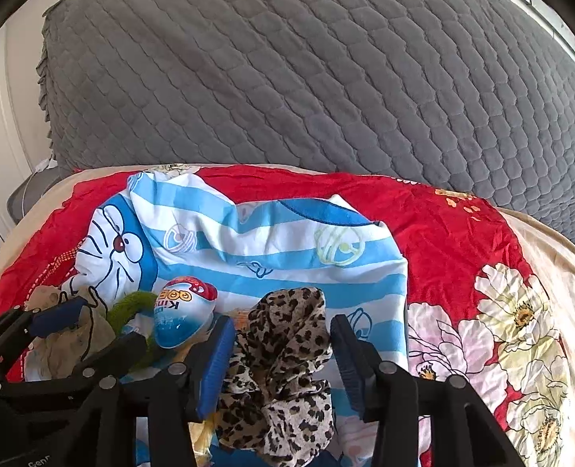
Pixel (135, 238) is how far from pixel (326, 232) (centimetres)? A rough figure will do. -> ~19 centimetres
The leopard scrunchie at (283, 362) and the red floral bedspread at (466, 251): which one is nearer to the camera? -> The closer one is the leopard scrunchie.
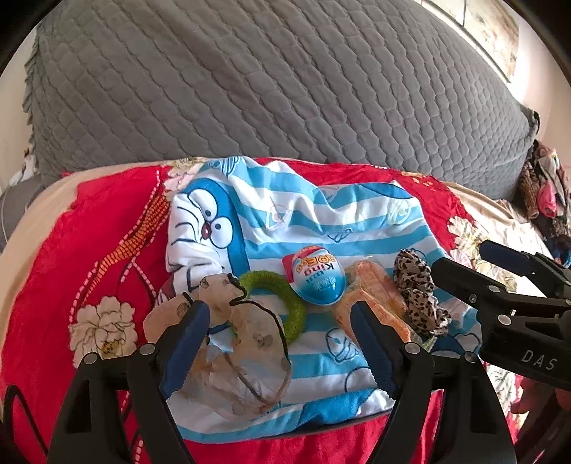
The sheer pouch at (242, 349) is how far from pixel (292, 105) (centimetres)? A rough figure will do. -> ~44 centimetres
The sheer pouch at (242, 349) and pixel (337, 165): which one is nearer to the camera? -> The closer one is the sheer pouch at (242, 349).
